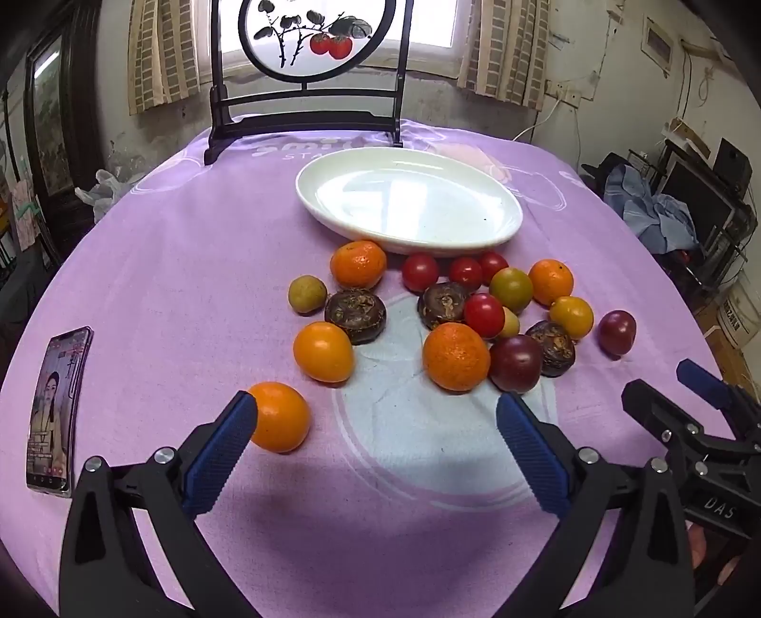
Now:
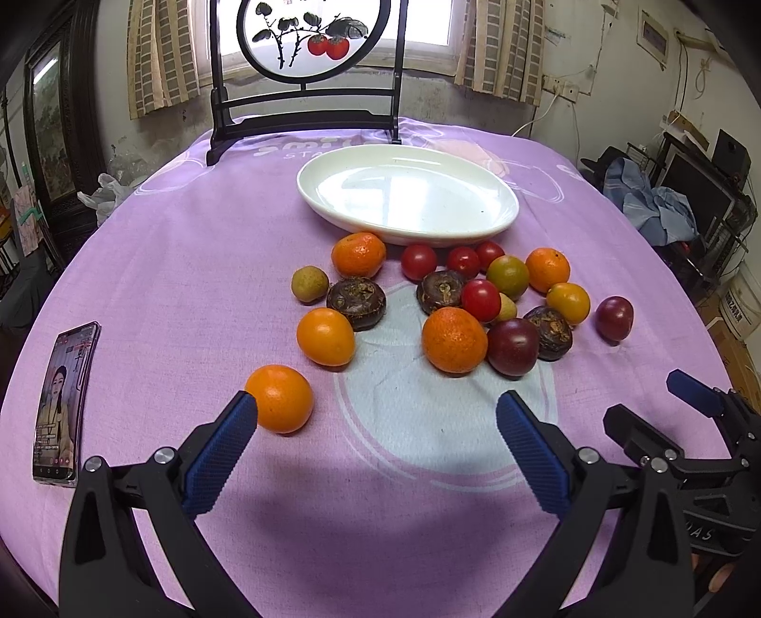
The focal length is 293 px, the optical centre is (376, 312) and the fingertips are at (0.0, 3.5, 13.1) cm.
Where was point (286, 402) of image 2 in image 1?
[282, 421]
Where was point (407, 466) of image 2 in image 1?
[407, 486]
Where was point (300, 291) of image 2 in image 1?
[297, 301]
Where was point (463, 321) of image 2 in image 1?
[465, 338]
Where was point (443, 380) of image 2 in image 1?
[443, 397]
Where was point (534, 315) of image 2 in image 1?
[538, 331]
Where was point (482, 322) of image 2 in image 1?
[484, 337]
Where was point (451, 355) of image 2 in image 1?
[453, 374]
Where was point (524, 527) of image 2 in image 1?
[522, 545]
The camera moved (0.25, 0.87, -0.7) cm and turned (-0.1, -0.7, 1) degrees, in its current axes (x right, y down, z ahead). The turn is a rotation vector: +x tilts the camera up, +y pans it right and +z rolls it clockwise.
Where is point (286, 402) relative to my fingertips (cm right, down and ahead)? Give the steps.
Same point in image 1: (282, 421)
Lens distortion: too large to triangulate
Estimated depth ≈ 13.9 cm
Right of the camera ≈ -4.6 cm
Down from the camera ≈ 4.6 cm
Offset = (right, down, depth) - fingertips = (-4.6, 4.6, 13.9) - (0.0, 3.5, 13.1) = (-4.6, 1.1, 0.8) cm
Between the fingers? maybe
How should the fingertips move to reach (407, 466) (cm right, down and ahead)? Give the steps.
Same point in image 1: (407, 486)
Lens distortion: too large to triangulate
Estimated depth ≈ 14.6 cm
Right of the camera ≈ 1.8 cm
Down from the camera ≈ 8.5 cm
Offset = (right, down, depth) - fingertips = (1.8, 8.5, 14.6) - (0.0, 3.5, 13.1) = (1.8, 5.0, 1.5) cm
Between the fingers? no
